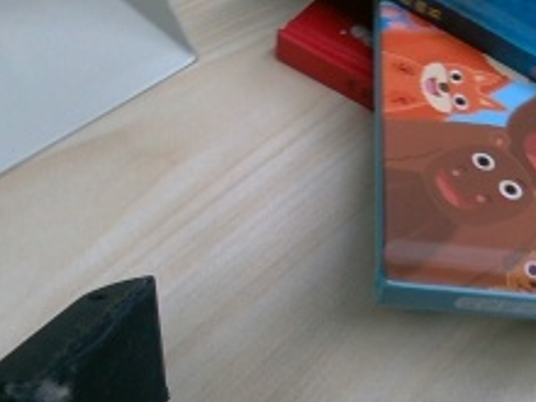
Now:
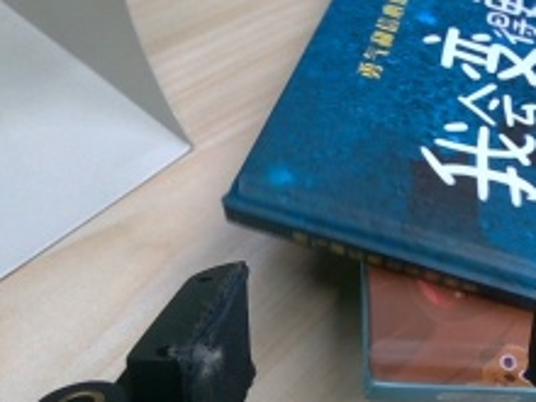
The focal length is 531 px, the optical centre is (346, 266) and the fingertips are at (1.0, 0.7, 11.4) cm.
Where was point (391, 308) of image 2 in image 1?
[407, 208]
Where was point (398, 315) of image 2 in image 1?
[415, 217]
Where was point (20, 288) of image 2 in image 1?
[9, 192]
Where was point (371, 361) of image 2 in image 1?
[385, 261]
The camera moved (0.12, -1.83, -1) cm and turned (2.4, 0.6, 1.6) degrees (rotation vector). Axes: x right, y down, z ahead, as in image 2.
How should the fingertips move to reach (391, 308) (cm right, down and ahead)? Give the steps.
Same point in image 1: (407, 208)
Lens distortion: small
Without the rotation = (407, 208) rotated by (-2.4, -0.6, -1.6) degrees = (400, 229)
Disparity in y = 229 - 308 = -79 px
Pixels from centre = 229 - 266 = -37 px
Depth = (focal length × move down - pixels from centre × move ahead) / disparity = (531 × (-1.83) - (-37) × (-1)) / (-79) = (-971.73 - 37) / (-79) = -1008.73 / (-79) = 12.8 cm
Right of the camera = (x - centre x) × depth / focal length = (391 - 346) × 12.8 / 531 = 1.1 cm
Down from the camera = (y - centre y) × depth / focal length = (308 - 266) × 12.8 / 531 = 1.0 cm
From the fingertips = (right, down, depth) - fingertips = (1.1, 1.0, 12.8) - (1.0, 0.7, 11.4) = (0.1, 0.3, 1.4) cm
If I closed now, would that point be between the fingertips? maybe
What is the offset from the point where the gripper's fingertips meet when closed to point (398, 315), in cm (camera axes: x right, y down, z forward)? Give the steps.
Same point in image 1: (415, 217)
Lens distortion: small
Without the rotation = (415, 217) rotated by (-2.4, -0.6, -1.6) degrees = (408, 238)
Disparity in y = 238 - 315 = -77 px
Pixels from centre = 238 - 266 = -28 px
Depth = (focal length × move down - pixels from centre × move ahead) / disparity = (531 × (-1.83) - (-28) × (-1)) / (-77) = (-971.73 - 28) / (-77) = -999.73 / (-77) = 13.0 cm
Right of the camera = (x - centre x) × depth / focal length = (398 - 346) × 13.0 / 531 = 1.3 cm
Down from the camera = (y - centre y) × depth / focal length = (315 - 266) × 13.0 / 531 = 1.2 cm
From the fingertips = (right, down, depth) - fingertips = (1.3, 1.2, 13.0) - (1.0, 0.7, 11.4) = (0.3, 0.5, 1.6) cm
If I closed now, would that point be between the fingertips? maybe
